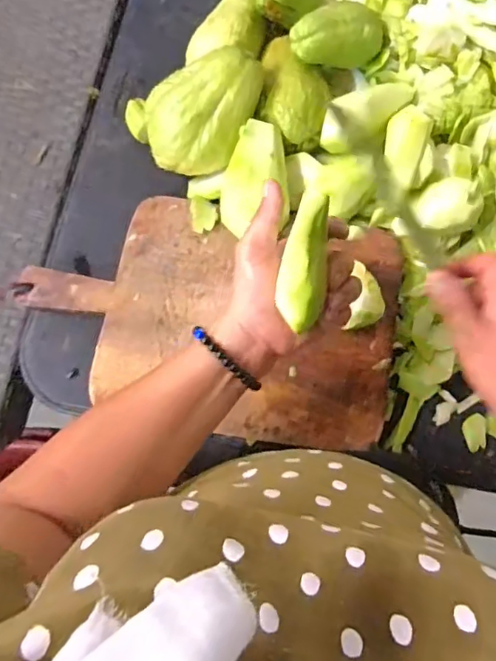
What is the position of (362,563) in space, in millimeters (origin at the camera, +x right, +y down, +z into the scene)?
(54, 103, 242)

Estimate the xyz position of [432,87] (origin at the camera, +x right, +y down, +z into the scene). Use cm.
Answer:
(21.3, -27.9, 55.2)

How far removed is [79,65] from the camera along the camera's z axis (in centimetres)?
67.7

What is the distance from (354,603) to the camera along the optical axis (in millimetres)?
226

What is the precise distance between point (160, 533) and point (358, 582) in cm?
8.8

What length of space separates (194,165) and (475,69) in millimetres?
326

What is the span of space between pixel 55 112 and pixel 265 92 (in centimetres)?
28.4

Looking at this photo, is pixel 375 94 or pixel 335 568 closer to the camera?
pixel 335 568

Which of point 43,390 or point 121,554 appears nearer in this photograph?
point 121,554

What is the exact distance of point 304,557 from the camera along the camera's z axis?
0.243m

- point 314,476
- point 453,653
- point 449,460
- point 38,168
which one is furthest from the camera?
point 38,168

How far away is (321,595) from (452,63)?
1.804 feet

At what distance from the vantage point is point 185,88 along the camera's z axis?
51.7 centimetres

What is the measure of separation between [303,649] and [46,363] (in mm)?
452

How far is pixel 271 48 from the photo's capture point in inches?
22.32

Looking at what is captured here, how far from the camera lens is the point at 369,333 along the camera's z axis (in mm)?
533

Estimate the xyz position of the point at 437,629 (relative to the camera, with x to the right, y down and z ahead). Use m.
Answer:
(0.079, 0.120, 0.216)

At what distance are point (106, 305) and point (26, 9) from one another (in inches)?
17.36

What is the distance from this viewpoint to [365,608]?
8.82 inches

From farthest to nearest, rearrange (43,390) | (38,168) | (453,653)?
(38,168)
(43,390)
(453,653)

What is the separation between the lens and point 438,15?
0.527 meters

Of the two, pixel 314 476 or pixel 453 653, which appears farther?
pixel 314 476

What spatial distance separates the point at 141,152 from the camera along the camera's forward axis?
0.608 meters
